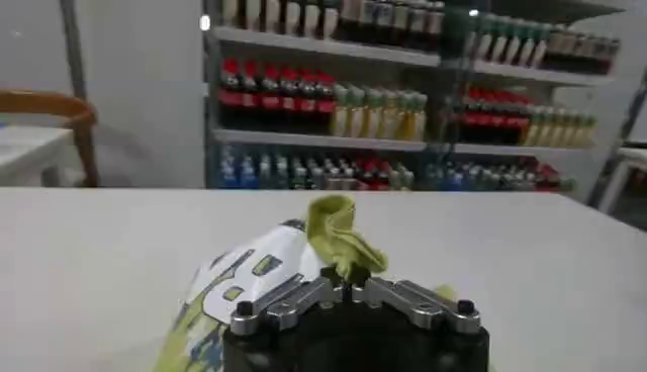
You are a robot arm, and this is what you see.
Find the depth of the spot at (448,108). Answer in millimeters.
~1347 millimeters
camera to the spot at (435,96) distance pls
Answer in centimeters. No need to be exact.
~142 centimeters
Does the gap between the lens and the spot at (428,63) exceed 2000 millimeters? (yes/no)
no
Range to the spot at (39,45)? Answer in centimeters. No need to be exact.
~151 centimeters
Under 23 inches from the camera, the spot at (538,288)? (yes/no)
yes
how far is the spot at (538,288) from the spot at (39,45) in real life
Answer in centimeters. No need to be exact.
~206 centimeters
